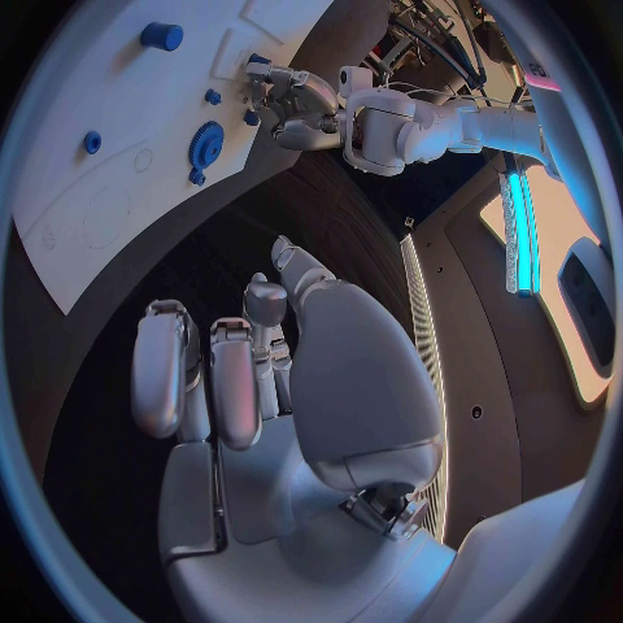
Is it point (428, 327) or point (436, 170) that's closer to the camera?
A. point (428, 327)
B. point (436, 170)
A
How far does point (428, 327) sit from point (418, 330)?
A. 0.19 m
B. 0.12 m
B
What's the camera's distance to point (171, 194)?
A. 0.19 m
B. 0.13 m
A
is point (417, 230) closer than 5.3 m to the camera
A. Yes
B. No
A
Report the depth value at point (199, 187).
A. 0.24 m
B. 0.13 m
A
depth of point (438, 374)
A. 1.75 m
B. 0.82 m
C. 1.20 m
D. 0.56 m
C
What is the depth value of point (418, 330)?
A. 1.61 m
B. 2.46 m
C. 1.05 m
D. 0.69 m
A
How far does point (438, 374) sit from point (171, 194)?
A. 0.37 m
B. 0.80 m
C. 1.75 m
C
